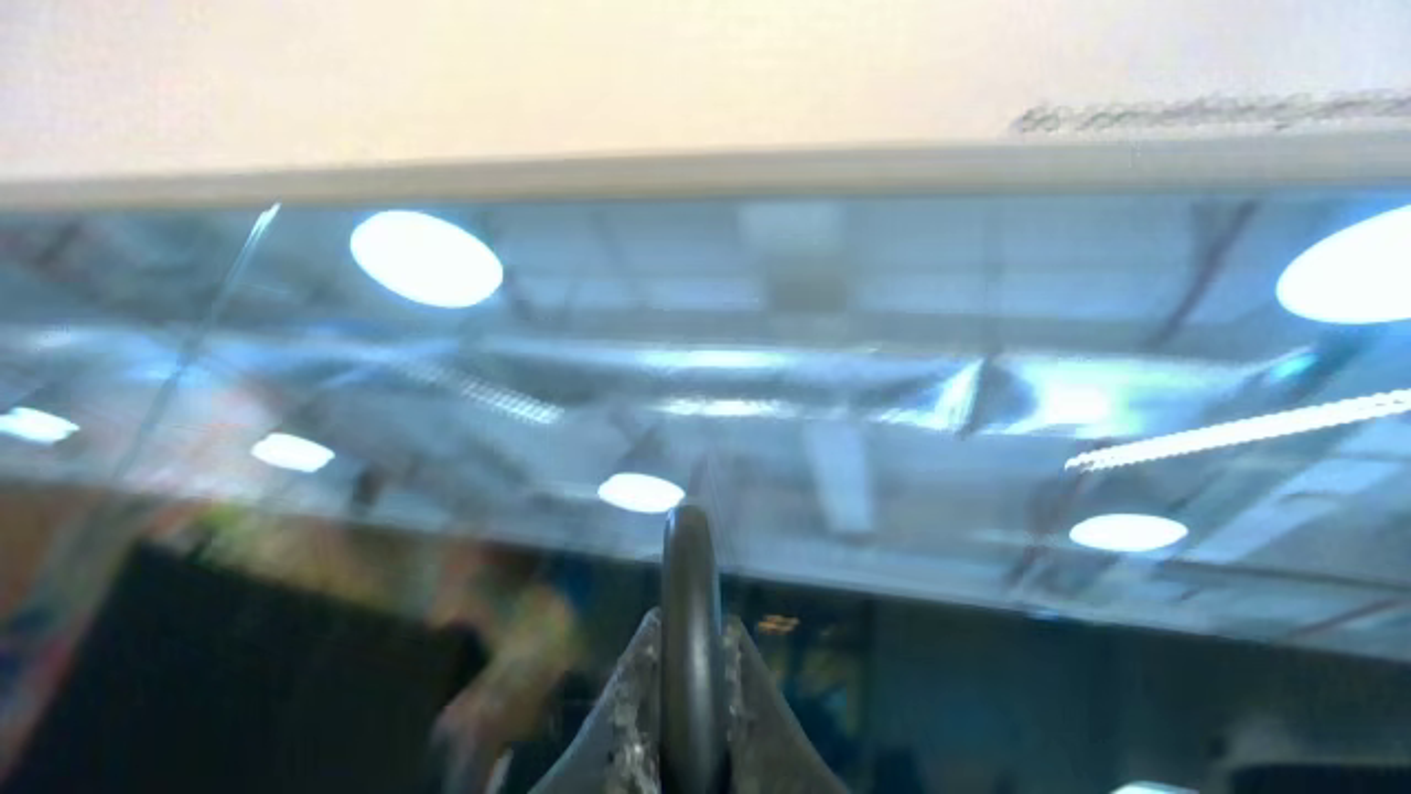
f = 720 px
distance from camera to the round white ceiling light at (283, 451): 80 cm
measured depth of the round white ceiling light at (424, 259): 44 cm
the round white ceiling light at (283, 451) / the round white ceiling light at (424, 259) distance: 49 cm
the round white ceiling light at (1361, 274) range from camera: 33 cm
